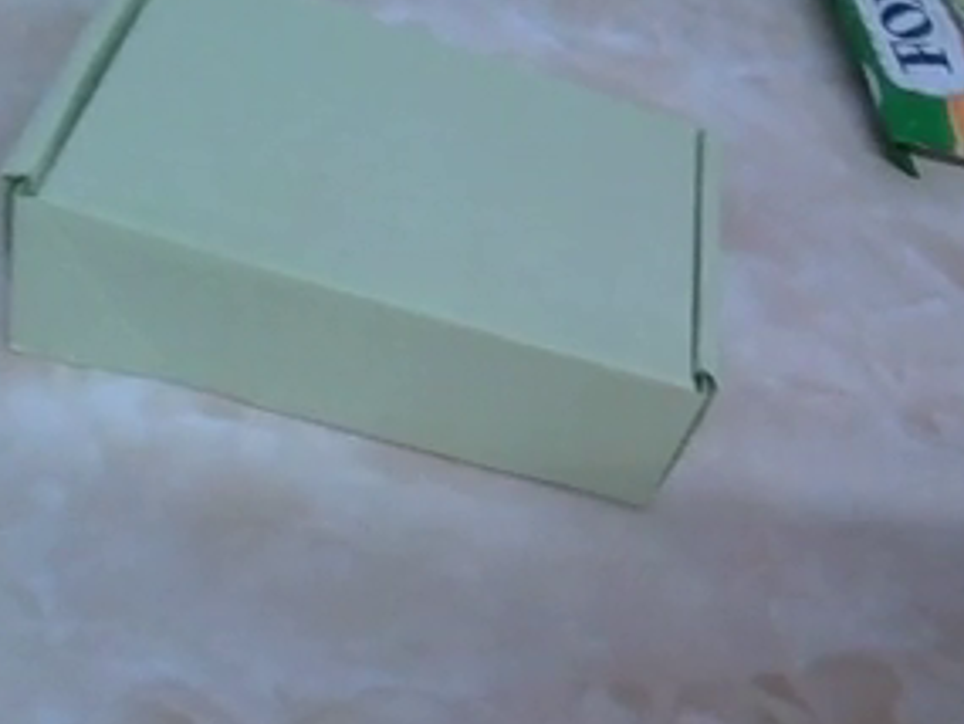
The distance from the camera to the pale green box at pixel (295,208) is 28 centimeters.
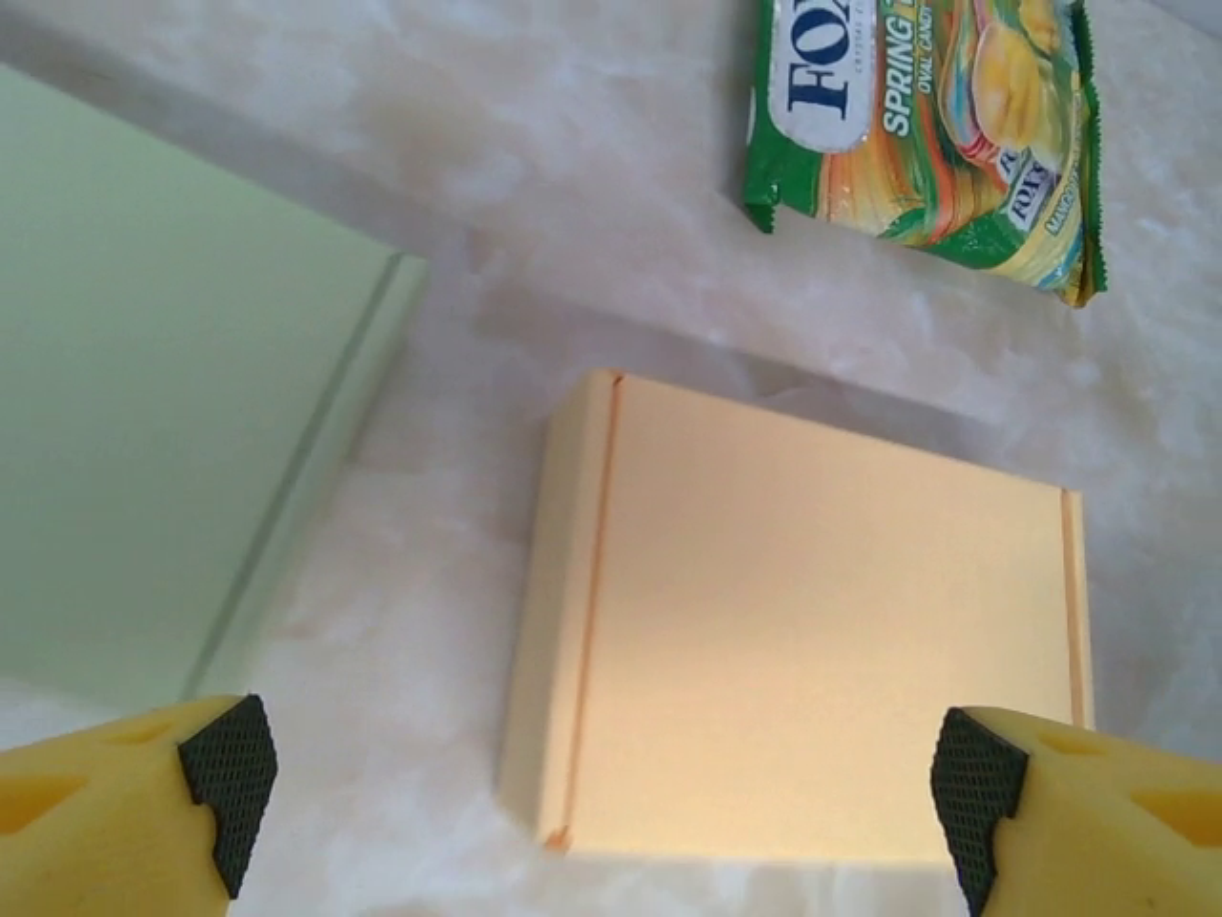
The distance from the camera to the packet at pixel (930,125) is 25 centimeters.
